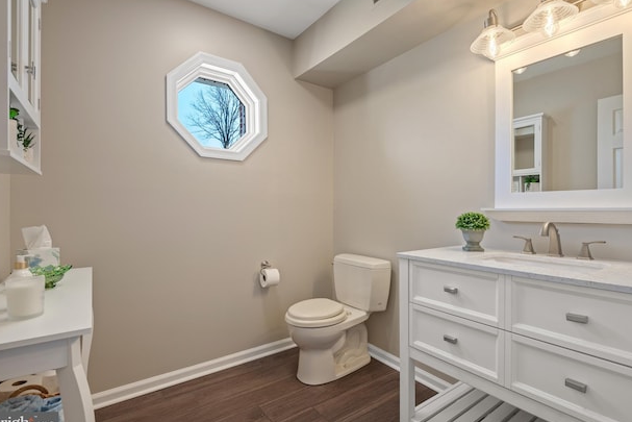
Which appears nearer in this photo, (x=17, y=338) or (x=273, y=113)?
(x=17, y=338)

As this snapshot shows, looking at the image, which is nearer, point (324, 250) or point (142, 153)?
point (142, 153)

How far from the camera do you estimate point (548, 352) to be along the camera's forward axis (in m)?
1.03

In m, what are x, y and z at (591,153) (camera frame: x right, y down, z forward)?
(1.24, -0.26, 1.37)

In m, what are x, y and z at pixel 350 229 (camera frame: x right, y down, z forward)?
(0.30, 0.16, 2.64)

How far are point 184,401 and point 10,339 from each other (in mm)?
1362

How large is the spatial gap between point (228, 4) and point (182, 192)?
135cm

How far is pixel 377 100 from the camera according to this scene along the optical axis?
94.0 inches

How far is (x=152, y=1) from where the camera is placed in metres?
2.02

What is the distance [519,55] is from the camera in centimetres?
159

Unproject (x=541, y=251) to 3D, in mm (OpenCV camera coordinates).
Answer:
(1138, 205, 1532)

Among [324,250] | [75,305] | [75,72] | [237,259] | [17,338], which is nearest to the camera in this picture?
[17,338]

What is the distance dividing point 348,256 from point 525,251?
1193 mm

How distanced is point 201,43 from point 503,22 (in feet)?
6.23

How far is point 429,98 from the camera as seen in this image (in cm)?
202

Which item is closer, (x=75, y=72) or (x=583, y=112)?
(x=583, y=112)

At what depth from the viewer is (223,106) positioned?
2.46 metres

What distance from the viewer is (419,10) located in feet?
5.58

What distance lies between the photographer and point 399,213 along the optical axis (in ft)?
7.28

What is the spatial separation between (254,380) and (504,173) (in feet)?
6.62

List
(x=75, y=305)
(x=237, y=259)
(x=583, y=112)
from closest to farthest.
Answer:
1. (x=75, y=305)
2. (x=583, y=112)
3. (x=237, y=259)

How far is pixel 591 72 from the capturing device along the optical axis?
137cm

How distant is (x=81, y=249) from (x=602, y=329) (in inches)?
94.2
